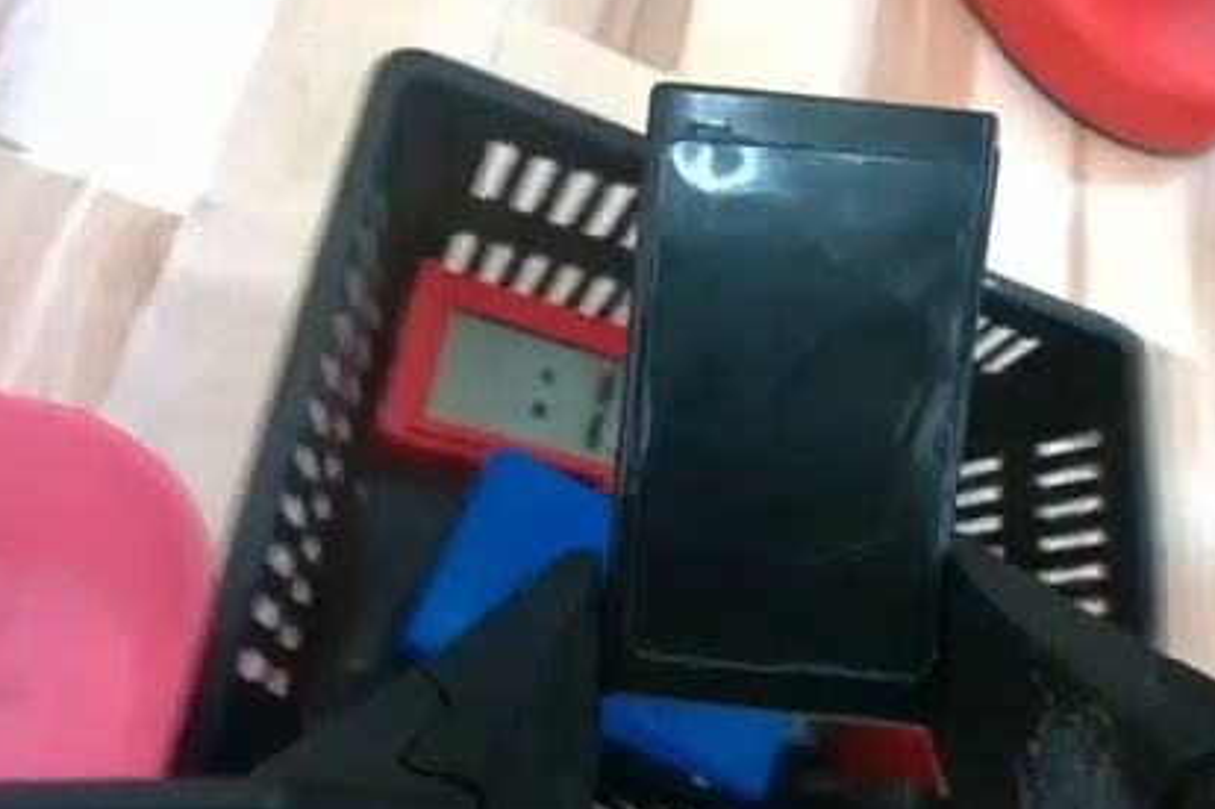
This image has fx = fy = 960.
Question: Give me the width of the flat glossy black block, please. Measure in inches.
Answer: 1.3 inches

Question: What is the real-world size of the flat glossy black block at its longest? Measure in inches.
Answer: 2.3 inches

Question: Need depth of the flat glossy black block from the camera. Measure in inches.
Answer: 3.6 inches

